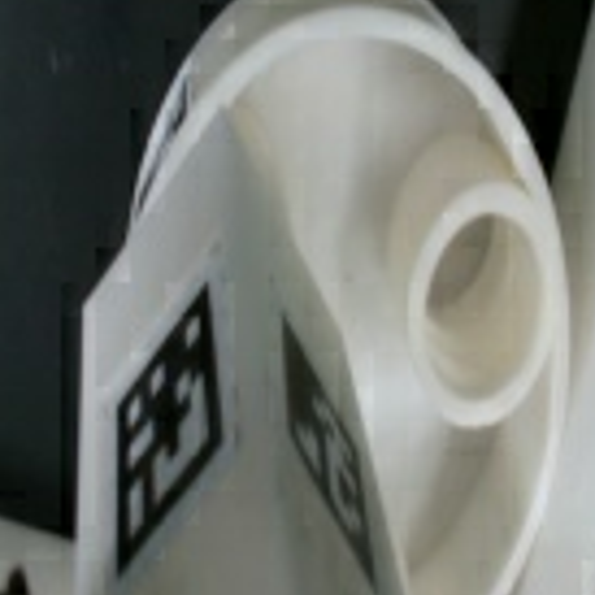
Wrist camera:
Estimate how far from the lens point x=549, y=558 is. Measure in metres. Around 0.167 m
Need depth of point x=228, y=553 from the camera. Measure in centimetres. Around 8.2 cm
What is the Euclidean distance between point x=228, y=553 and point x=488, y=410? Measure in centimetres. Around 8.8 cm
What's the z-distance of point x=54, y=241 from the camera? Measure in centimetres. Around 16.7 cm
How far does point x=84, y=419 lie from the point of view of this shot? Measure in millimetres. Around 114 mm
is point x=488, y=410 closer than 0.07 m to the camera Nope
